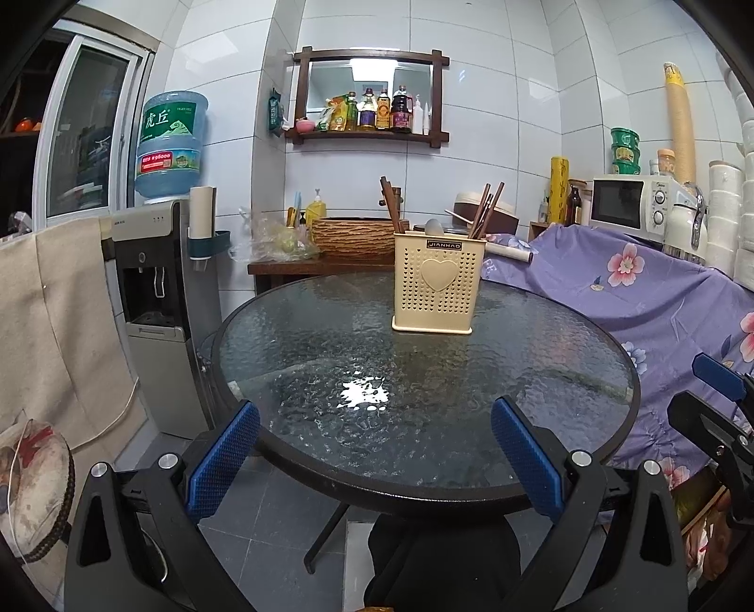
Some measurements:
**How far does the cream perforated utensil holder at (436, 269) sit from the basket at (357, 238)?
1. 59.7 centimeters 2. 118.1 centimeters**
1.

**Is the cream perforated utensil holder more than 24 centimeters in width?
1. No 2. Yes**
1.

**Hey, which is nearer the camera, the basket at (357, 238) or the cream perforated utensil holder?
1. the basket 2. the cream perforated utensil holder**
2.

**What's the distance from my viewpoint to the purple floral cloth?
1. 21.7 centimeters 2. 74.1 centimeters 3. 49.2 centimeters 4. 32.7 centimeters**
2.

